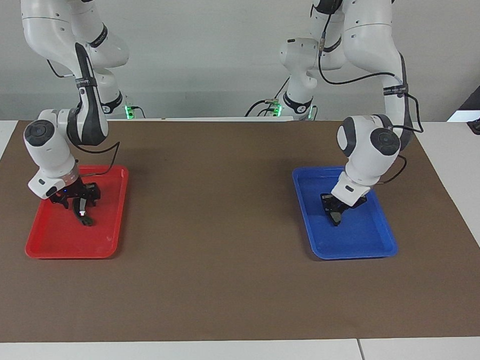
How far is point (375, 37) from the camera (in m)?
0.73
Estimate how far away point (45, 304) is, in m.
0.83
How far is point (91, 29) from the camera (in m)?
1.00
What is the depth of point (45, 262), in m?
0.89
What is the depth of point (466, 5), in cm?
152.3
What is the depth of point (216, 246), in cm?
93.6
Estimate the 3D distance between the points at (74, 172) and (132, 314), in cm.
41.2
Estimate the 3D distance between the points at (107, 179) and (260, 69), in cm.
116.1
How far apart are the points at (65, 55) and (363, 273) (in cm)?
99.9
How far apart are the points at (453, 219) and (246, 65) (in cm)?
123.3
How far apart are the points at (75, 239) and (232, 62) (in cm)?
130.2
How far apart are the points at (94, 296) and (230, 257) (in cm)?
39.5
